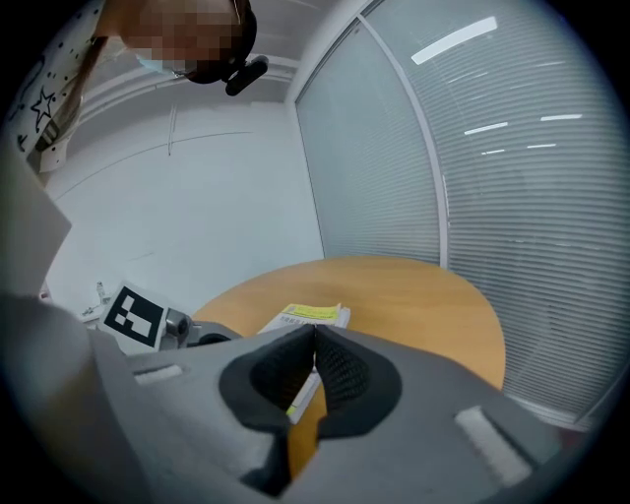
The book located at (310, 318) is at a depth of 0.351 meters.
How much farther point (258, 219) is than point (320, 117) from the camera: 0.414 meters.
Along the camera's viewing axis, point (320, 125) is 1.060 meters out.
The Euclidean distance from point (381, 236) to the book located at (310, 318) measures 0.716 meters.
The distance between the lens and point (229, 182) is 1.300 meters.
